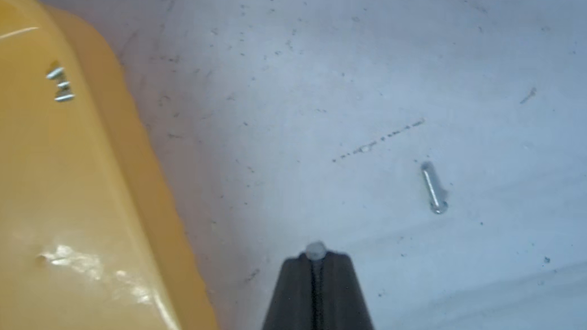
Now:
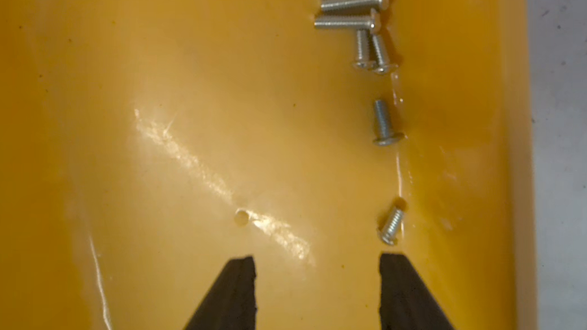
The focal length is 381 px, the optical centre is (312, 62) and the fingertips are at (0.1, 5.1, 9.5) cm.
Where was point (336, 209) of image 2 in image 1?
[115, 233]
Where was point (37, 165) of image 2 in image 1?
out of view
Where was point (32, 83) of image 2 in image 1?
out of view
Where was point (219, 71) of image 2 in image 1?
out of view
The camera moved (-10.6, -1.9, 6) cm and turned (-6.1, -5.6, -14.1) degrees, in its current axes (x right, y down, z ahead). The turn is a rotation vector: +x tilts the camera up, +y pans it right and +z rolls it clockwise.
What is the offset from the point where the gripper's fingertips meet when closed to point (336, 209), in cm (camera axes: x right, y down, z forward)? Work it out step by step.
Same point in image 1: (115, 233)
Lens distortion: small
With the camera's turn undone = (115, 233) rotated by (6.1, 5.6, 14.1) degrees = (138, 136)
Parallax in x = 138 − 336 = -198 px
Pixels from centre = 138 − 312 = -174 px
Depth = (focal length × move right − pixels from centre × move ahead) / parallax = (381 × (-10.6) − (-174) × 6) / (-198) = (-4038.6 − (-1044)) / (-198) = -2994.6 / (-198) = 15.1 cm
Right of the camera ≈ 1.0 cm
Down from the camera ≈ 5.4 cm
Offset = (right, down, depth) − fingertips = (1.0, 5.4, 15.1) − (0.1, 5.1, 9.5) = (0.9, 0.3, 5.6) cm
Between the fingers? no
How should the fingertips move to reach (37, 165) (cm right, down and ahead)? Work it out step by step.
Same point in image 1: out of view, so can't triangulate
Depth by eye ≈ 14.0 cm
Right of the camera ≈ -10.2 cm
Down from the camera ≈ 3.5 cm
Offset = (right, down, depth) − fingertips = (-10.2, 3.5, 14.0) − (0.1, 5.1, 9.5) = (-10.3, -1.6, 4.5) cm
Between the fingers? no
